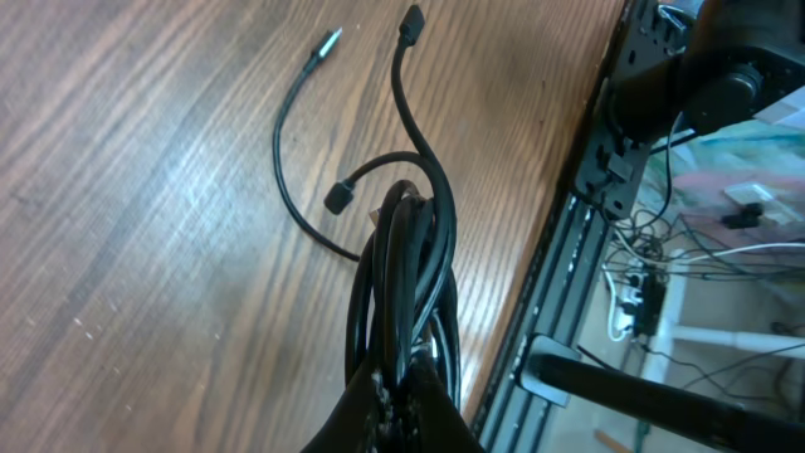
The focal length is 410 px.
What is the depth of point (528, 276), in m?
0.359
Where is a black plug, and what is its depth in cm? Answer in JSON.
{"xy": [411, 25], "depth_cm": 34.5}
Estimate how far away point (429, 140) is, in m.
0.344
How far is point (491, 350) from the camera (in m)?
0.344
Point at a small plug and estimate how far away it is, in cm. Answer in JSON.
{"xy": [340, 195], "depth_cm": 31.3}
